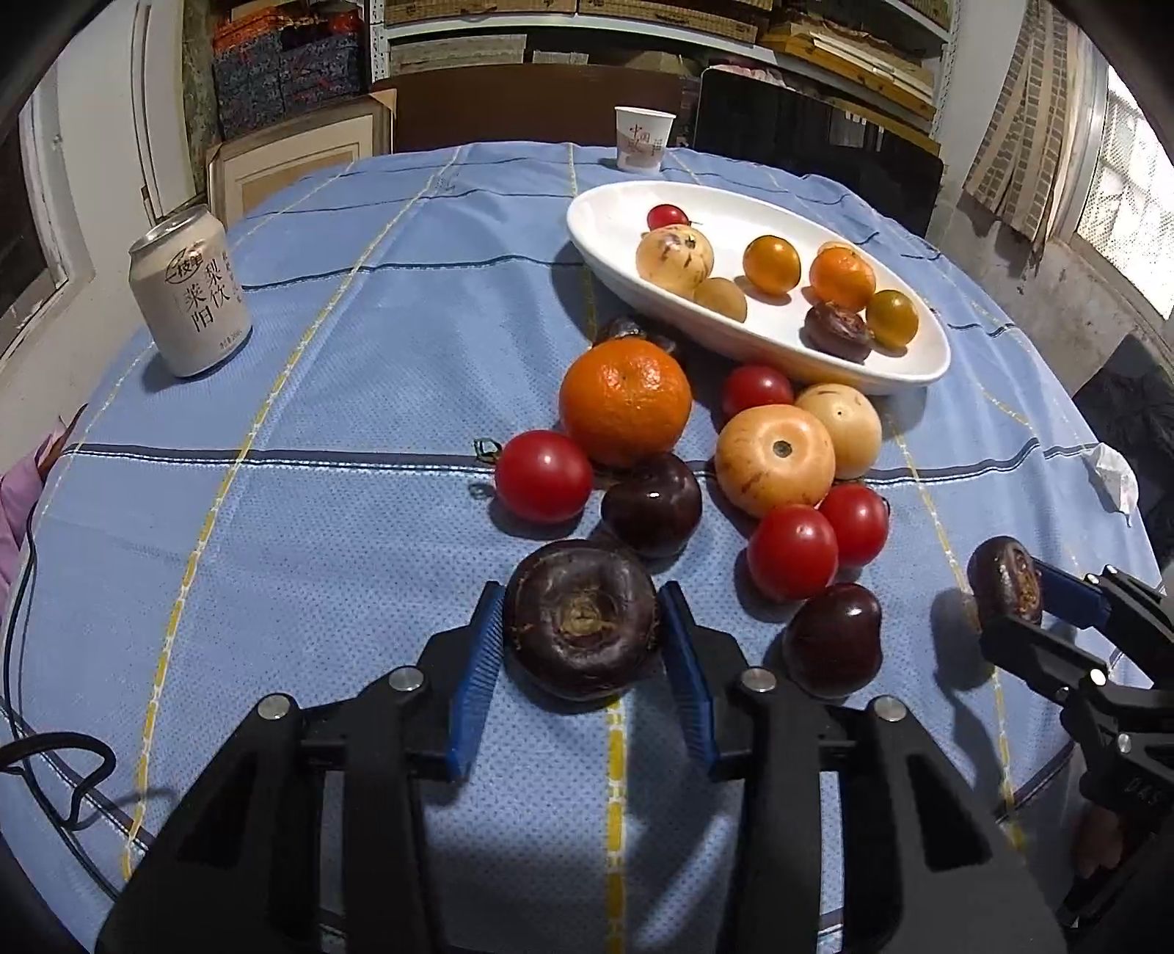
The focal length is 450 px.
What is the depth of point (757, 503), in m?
0.141
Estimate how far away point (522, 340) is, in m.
0.208
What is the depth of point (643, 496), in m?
0.129
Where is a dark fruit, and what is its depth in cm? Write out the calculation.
Pixel: (580, 601)
Endpoints: (503, 620), (655, 620)
Size in pixels = 655 - 503 = 152 px
Actual size: about 3.8 cm
Depth = focal length * actual size / size in pixels = 450 * 3.8 / 152 = 11.2 cm
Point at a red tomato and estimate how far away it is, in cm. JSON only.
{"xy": [792, 558], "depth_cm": 11.9}
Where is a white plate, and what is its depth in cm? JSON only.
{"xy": [605, 220], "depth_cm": 26.1}
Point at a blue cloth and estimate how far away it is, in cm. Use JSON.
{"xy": [291, 505], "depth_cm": 14.4}
